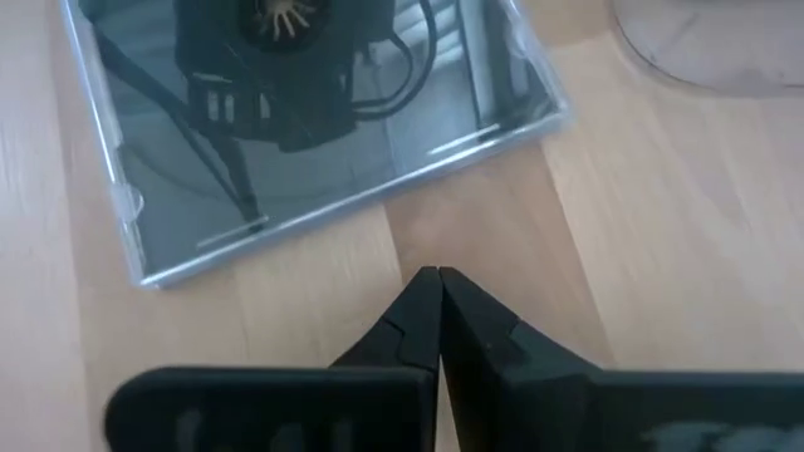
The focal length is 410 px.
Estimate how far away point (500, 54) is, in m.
0.115
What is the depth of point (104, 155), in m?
0.116
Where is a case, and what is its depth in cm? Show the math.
Position in the image: (283, 106)
Endpoints: (100, 146), (532, 33)
Apparent size = √((532 − 100)² + (146 − 33)²) = 447 px
Actual size ≈ 12.9 cm
Depth = focal length × actual size / apparent size = 410 × 12.9 / 447 = 11.8 cm
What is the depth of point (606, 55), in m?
0.114
